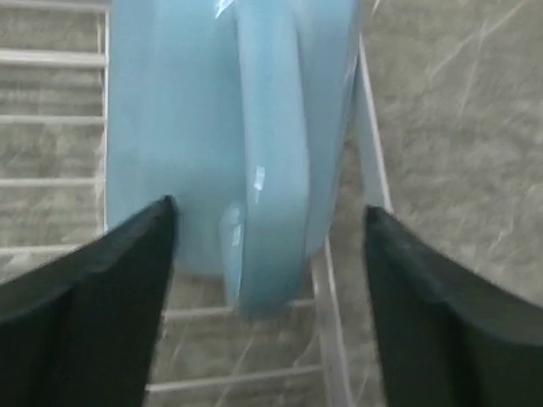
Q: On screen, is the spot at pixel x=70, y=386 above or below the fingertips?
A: below
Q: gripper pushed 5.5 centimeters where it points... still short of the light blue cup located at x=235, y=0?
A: no
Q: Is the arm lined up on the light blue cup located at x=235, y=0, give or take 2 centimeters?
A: no
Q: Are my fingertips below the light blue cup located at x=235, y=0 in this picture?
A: yes
